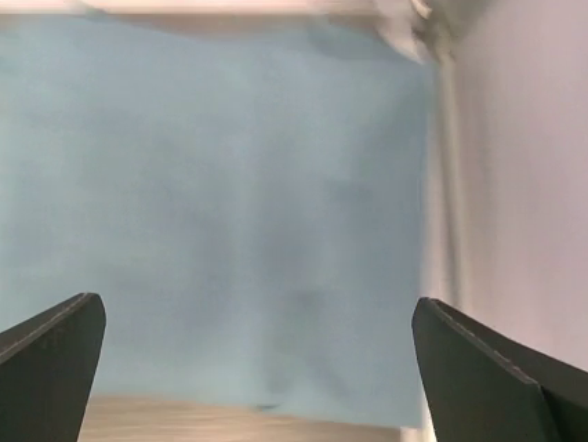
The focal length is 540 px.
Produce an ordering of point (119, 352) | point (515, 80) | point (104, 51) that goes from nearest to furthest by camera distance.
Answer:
point (515, 80) → point (119, 352) → point (104, 51)

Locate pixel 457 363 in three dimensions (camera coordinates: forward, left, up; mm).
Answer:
(118, -35, -31)

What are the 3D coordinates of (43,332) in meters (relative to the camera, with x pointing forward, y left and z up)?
(0.109, 0.052, -0.023)

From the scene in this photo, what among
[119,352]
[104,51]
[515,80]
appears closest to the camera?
[515,80]

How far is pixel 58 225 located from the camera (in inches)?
12.50

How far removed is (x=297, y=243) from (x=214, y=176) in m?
0.066

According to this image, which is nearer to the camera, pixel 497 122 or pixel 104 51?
pixel 497 122

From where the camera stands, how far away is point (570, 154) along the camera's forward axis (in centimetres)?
23.9

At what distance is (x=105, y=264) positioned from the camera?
1.039 ft

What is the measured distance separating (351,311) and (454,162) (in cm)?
11.7

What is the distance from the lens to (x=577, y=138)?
0.769ft

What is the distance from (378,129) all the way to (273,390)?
0.174 m

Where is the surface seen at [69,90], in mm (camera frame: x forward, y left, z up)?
(332, 140, 81)

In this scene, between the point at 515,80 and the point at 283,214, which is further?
the point at 283,214

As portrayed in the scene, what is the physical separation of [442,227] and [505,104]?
0.289 feet

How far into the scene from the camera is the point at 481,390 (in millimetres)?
105

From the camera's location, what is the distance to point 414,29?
0.374 meters

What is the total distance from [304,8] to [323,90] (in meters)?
0.056

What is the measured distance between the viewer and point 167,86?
0.338 m

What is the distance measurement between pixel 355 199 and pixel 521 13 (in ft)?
0.433

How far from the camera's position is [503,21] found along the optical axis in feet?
0.962

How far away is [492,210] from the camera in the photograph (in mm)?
310
